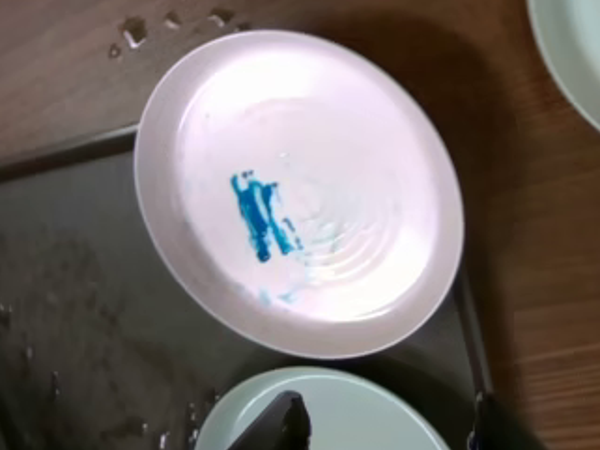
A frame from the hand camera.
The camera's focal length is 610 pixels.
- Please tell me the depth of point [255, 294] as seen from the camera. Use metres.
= 0.375
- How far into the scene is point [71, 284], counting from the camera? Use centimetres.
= 44.1
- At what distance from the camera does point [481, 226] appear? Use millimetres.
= 318
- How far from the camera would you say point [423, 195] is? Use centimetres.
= 30.4
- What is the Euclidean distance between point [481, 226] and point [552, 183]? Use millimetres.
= 44
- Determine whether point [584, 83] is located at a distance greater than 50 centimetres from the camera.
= No
